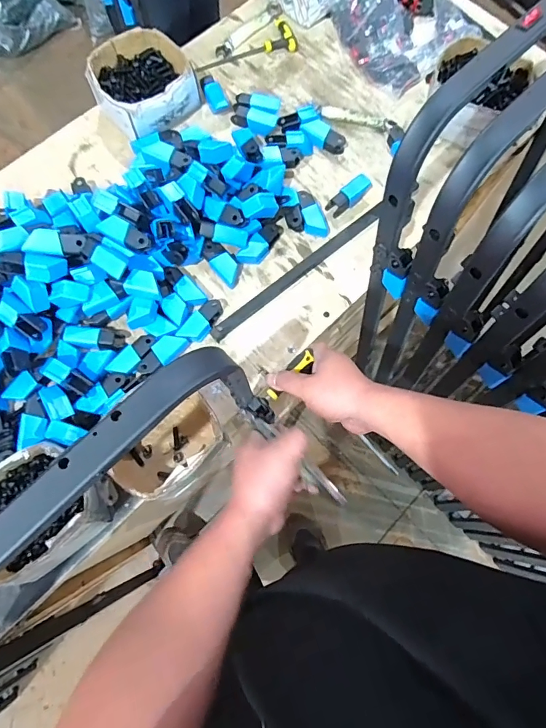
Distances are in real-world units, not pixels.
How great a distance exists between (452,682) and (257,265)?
1.996 feet

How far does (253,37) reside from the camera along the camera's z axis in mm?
865

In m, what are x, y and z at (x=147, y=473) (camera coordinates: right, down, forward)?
(-0.185, 0.161, 0.627)

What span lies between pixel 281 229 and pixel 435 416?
46.5 centimetres

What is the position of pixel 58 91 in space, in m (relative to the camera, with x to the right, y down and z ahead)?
(-0.886, -1.125, 1.759)

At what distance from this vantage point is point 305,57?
0.864 m

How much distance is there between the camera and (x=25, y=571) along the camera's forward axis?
0.528m

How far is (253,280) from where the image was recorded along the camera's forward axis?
0.714 metres

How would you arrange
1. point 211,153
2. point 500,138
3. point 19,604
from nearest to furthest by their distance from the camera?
point 500,138 < point 19,604 < point 211,153

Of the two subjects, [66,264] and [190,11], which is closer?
[66,264]

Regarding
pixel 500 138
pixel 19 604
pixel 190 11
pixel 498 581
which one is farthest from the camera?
pixel 190 11

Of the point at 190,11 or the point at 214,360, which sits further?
the point at 190,11

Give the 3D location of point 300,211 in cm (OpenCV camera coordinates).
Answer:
(4.6, -25.6, 71.8)

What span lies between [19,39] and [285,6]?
161.5 cm

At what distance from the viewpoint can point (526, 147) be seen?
0.849m

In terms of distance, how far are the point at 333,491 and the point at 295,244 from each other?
0.462m

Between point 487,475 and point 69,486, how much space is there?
1.091 feet

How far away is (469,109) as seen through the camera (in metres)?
0.733

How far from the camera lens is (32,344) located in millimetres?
631

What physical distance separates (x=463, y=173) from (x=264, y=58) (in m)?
0.634

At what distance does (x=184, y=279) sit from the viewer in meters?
0.685

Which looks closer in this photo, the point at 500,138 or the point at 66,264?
the point at 500,138

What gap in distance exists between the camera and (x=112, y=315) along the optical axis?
672mm
